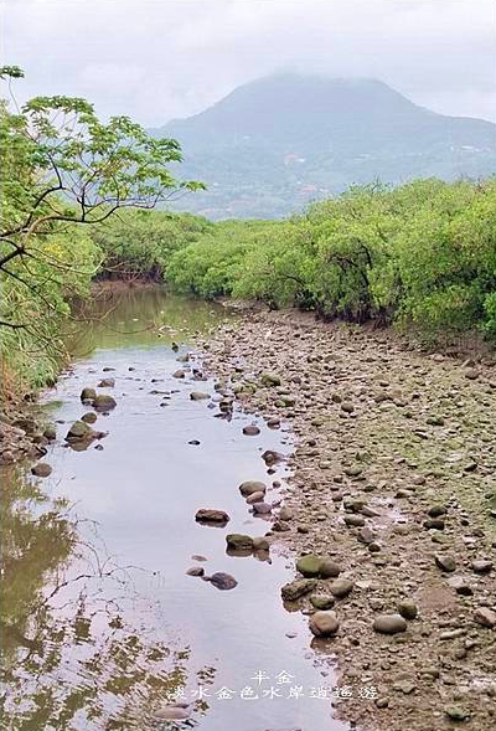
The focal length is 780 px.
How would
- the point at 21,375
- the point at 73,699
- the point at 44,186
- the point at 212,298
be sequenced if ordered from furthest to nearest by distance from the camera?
the point at 212,298 → the point at 21,375 → the point at 44,186 → the point at 73,699

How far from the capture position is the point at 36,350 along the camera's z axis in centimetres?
1660

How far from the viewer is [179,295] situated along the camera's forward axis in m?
55.2

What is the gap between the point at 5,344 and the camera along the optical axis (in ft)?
50.0

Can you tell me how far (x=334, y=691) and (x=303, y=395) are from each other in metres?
13.0

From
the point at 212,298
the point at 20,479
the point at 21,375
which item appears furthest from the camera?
the point at 212,298

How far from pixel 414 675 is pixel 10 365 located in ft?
36.9

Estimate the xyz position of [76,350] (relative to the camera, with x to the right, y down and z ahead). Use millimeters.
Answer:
(-6630, -575, 30089)

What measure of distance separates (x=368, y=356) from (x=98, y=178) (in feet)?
53.8

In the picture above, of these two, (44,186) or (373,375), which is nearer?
(44,186)

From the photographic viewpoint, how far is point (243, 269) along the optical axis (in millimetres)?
43630

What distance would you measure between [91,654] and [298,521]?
4364 mm

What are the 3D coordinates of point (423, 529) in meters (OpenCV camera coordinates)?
(2.45, 2.29, 10.89)

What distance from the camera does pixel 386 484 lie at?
12.9 m

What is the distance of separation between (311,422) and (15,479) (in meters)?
6.60

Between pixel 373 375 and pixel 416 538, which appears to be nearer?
pixel 416 538

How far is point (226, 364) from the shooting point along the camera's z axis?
26.1m

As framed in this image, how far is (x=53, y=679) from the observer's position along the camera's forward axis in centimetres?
781

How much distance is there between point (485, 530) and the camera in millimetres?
10454

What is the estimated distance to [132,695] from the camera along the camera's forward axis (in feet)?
24.6

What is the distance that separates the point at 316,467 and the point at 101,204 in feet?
23.4

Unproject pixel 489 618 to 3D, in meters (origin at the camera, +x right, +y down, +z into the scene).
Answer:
(2.51, 2.63, 8.09)

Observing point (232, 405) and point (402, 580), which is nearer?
point (402, 580)
